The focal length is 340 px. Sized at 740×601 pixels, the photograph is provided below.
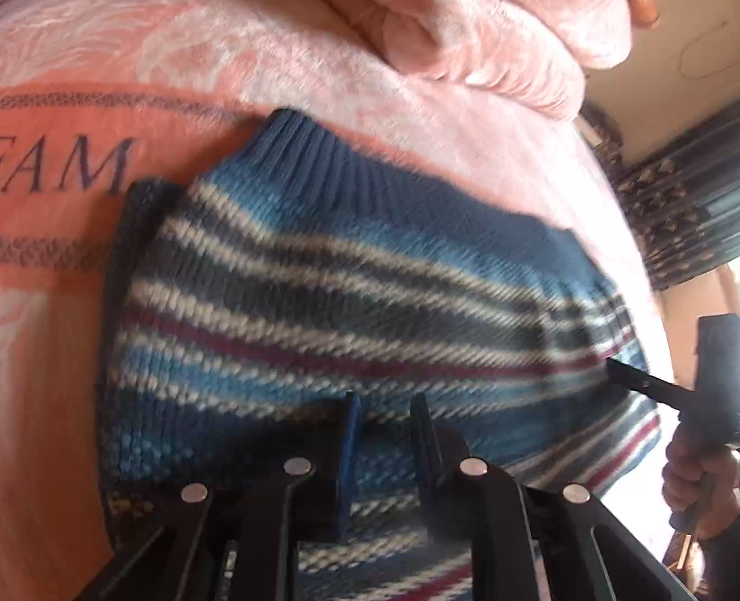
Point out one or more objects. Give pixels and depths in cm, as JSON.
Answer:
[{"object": "small striped knit sweater", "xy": [362, 292], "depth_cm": 14.0}, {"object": "pink blanket", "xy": [395, 111], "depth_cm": 26.7}]

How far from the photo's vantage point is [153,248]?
0.339 ft

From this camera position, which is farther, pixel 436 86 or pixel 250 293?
pixel 436 86

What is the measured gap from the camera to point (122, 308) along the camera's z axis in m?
0.095

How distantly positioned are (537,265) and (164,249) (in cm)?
24.1

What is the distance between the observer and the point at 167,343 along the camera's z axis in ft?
0.308

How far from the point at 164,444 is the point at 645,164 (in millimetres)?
2994

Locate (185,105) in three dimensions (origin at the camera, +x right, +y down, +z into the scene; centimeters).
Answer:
(-11.4, -12.1, 16.0)

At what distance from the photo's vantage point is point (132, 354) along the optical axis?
0.283 ft

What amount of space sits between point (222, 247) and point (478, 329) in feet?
0.410

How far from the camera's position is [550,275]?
0.795ft

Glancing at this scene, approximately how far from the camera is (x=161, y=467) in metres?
0.082

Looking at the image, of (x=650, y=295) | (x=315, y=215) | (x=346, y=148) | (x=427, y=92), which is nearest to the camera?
(x=315, y=215)

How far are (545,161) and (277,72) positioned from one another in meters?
0.419

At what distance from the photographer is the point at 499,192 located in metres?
0.317

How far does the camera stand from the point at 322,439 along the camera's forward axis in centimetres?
8.8

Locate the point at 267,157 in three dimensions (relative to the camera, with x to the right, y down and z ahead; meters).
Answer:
(-0.050, -0.070, 0.150)
